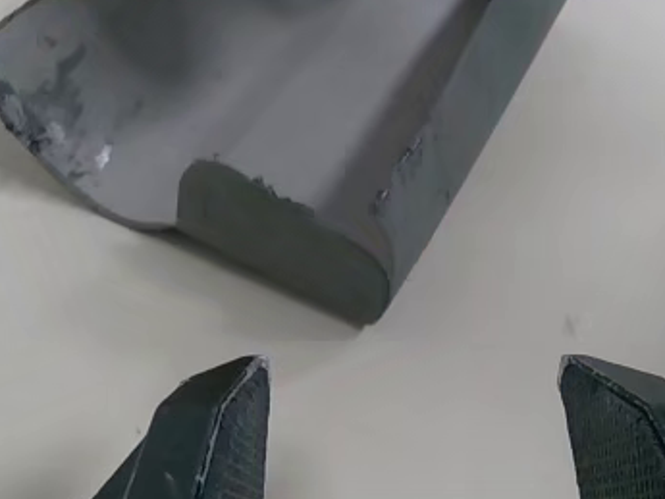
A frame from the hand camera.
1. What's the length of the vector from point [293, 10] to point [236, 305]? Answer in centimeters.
It comes to 11.8 centimeters.
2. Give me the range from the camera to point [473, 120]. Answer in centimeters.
The depth is 19.7 centimeters.
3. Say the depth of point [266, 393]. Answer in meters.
0.108 meters, roughly.
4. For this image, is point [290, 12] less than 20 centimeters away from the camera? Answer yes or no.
No.
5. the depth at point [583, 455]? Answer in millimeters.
Roughly 94 millimeters.
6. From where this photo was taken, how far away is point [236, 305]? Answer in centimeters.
Estimated at 18.3 centimeters.
